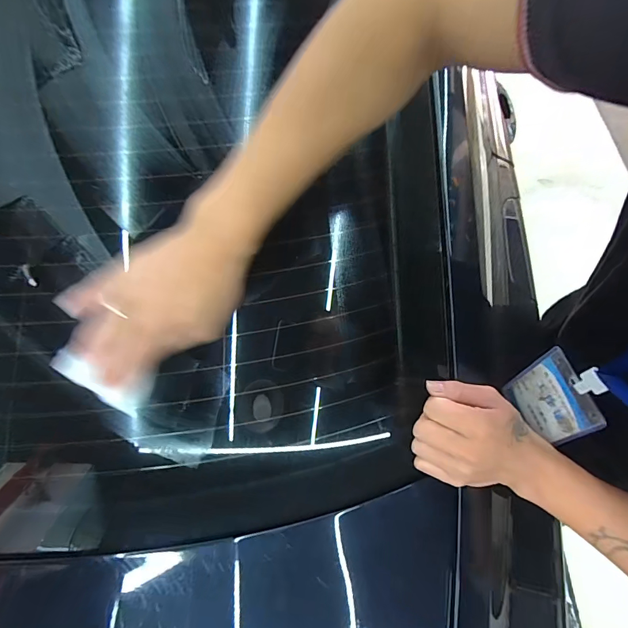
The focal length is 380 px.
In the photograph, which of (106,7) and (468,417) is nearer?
(468,417)

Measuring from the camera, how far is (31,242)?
39.0 centimetres

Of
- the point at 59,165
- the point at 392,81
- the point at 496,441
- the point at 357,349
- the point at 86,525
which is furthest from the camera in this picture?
the point at 86,525

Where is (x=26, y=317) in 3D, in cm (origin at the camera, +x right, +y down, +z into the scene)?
(-28.2, 0.4, 38.3)

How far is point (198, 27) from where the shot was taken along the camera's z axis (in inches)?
16.76

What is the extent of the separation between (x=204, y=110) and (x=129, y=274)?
0.207 metres

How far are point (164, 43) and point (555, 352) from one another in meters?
0.516

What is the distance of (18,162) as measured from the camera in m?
0.403

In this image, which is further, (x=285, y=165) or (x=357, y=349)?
(x=357, y=349)

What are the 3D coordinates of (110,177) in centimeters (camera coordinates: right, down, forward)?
(-20.8, -13.9, 39.9)

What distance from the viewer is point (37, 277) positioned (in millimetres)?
385

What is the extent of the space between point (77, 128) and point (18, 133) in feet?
0.195

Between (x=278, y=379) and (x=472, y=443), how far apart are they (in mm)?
505

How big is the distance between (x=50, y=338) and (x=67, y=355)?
0.109 ft

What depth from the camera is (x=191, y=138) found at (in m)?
0.407

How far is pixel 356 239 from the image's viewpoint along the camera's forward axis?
1.336 feet

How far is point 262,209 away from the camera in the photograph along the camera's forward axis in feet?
1.031

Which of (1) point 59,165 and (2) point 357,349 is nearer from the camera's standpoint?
(1) point 59,165

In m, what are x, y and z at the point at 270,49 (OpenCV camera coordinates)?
(-0.048, -0.299, 0.437)

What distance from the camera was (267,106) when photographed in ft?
1.048

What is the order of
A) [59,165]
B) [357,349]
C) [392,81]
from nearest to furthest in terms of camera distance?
1. [392,81]
2. [59,165]
3. [357,349]

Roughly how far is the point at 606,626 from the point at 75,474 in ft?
7.912

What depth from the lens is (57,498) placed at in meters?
1.171
